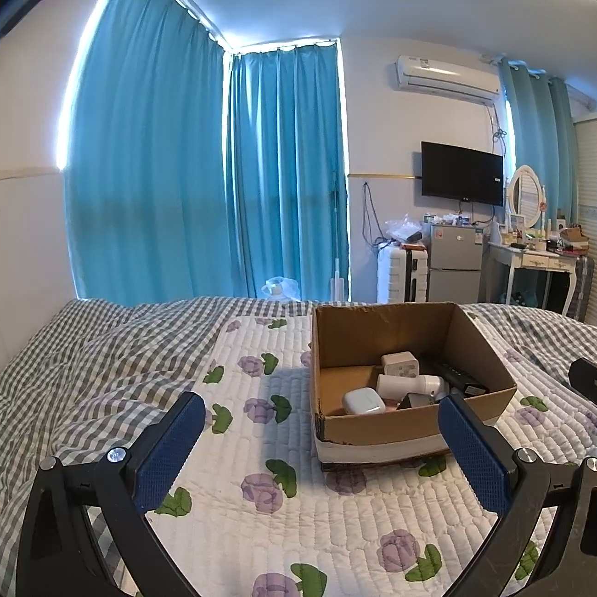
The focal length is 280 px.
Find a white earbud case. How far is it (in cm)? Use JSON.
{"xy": [362, 401], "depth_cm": 32.5}
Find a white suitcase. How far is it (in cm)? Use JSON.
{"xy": [401, 275], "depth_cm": 172.2}
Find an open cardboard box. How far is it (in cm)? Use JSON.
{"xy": [326, 348], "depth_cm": 40.6}
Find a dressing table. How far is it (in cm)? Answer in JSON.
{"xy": [537, 261], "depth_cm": 152.8}
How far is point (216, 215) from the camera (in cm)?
181.5
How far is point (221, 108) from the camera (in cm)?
161.6
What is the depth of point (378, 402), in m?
0.323
